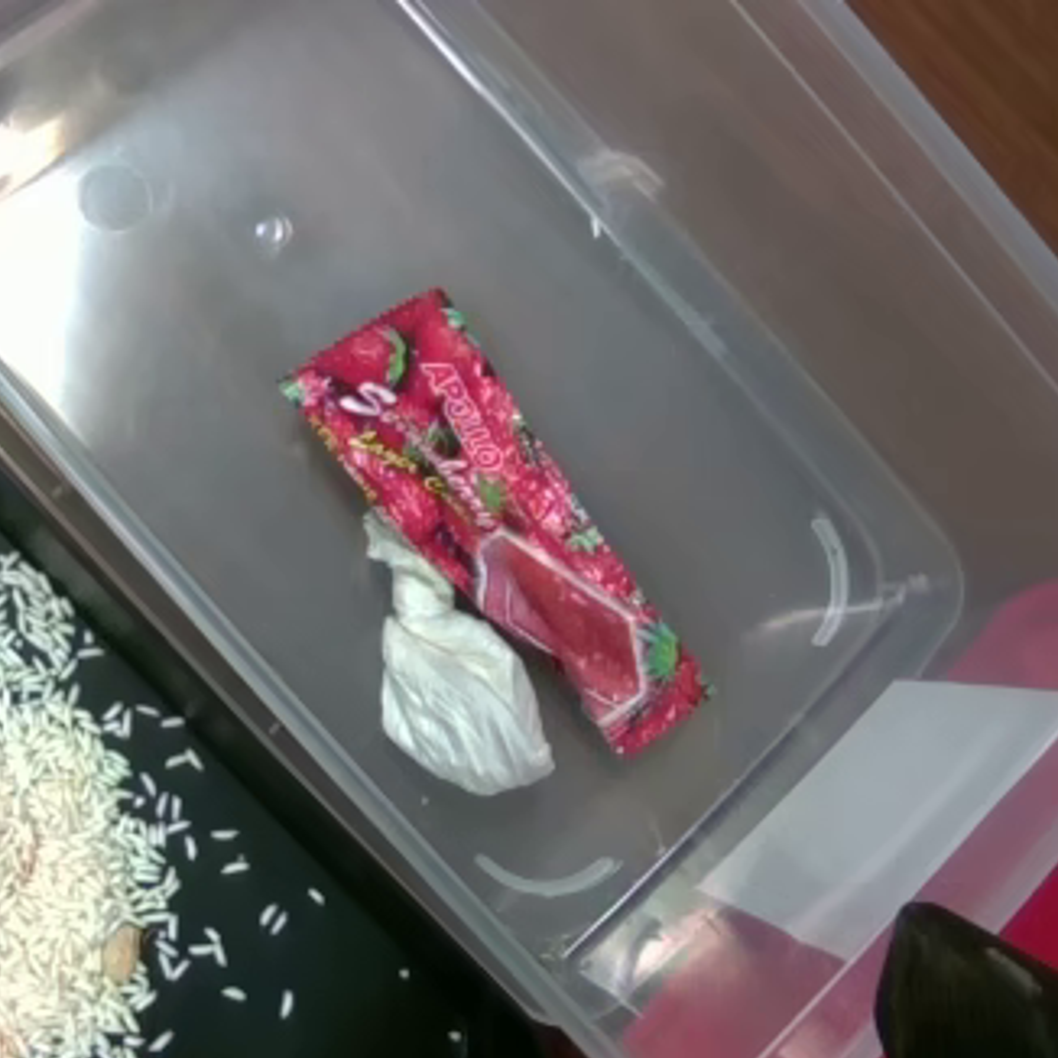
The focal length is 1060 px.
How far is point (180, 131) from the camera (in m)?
0.30
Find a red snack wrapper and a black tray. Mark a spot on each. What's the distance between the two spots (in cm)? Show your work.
Red snack wrapper: at (400, 394), depth ≈ 28.0 cm
Black tray: at (400, 1053), depth ≈ 27.7 cm
Offset in the image plane ≈ 17.4 cm
Depth offset = 28.0 - 27.7 = 0.3 cm
Straight-line distance = √(offset in the image plane² + depth offset²) = √(17.4² + 0.3²) = 17.4 cm
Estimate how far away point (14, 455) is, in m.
0.27
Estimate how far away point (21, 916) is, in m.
0.26
